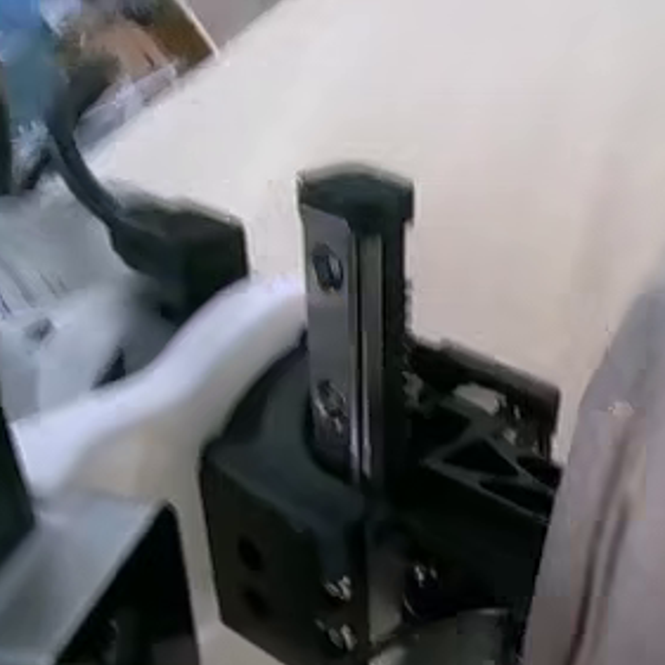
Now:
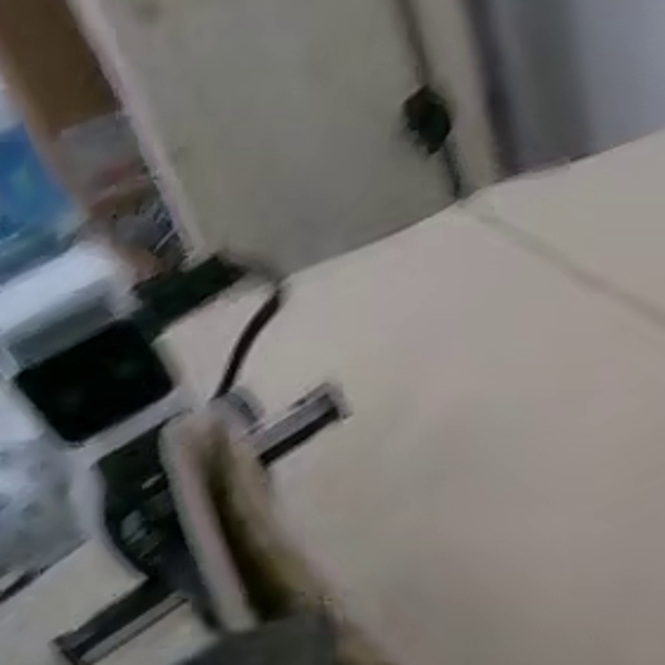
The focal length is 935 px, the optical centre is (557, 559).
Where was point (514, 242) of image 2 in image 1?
out of view
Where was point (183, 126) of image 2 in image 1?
out of view
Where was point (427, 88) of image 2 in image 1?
out of view
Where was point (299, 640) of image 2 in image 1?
on the gripper
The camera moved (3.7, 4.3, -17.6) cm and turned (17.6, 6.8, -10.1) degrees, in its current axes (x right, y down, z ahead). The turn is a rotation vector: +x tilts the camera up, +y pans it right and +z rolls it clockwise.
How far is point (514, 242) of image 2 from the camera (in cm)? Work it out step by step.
Match in image 1: out of view, so can't triangulate
Depth by eye: about 71.3 cm
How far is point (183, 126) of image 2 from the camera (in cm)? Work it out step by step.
Match in image 1: out of view, so can't triangulate
Depth by eye: about 94.9 cm
